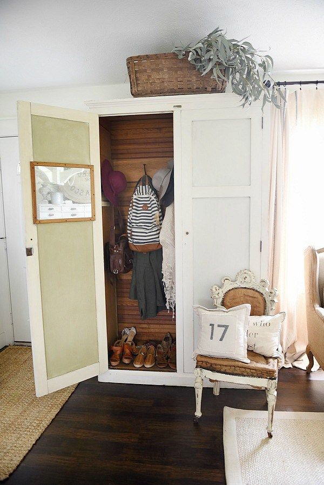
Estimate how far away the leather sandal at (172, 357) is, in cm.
272.5
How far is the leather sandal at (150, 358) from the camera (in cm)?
273.0
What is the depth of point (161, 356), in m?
2.725
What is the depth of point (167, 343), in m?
2.973
